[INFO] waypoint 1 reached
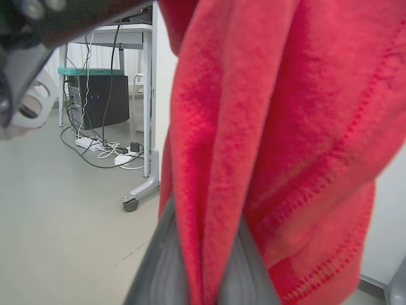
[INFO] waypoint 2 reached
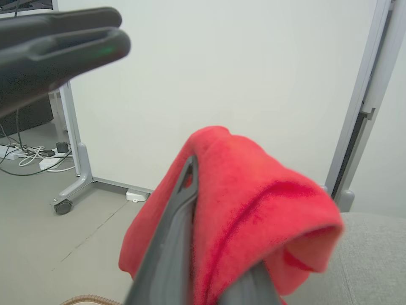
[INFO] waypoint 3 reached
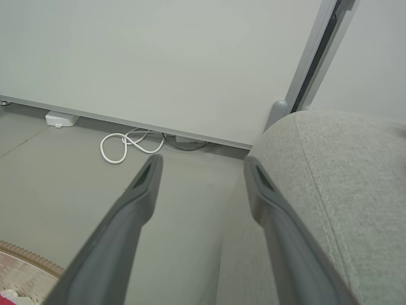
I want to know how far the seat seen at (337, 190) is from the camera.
15.3 centimeters
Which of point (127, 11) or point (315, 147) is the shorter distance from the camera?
Point (315, 147)
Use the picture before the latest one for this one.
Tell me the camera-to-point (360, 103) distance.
54.9 centimeters
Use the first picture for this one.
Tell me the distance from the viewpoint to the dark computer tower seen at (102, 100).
188.8 centimeters
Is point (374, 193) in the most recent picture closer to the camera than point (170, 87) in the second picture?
Yes
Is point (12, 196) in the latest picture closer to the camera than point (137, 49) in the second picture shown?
Yes
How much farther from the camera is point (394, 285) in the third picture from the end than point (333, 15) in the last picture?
13.1 centimeters
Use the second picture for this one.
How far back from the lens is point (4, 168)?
116.5 centimeters
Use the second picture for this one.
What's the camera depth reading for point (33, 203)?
90.1 centimeters
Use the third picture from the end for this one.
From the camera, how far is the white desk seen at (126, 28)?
95.1 centimeters
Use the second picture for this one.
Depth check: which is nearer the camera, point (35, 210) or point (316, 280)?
Point (316, 280)
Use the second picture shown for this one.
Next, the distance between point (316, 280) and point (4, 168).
158.1 centimeters
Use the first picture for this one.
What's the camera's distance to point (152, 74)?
87.1 centimeters
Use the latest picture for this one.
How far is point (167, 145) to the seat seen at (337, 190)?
62.9 centimeters
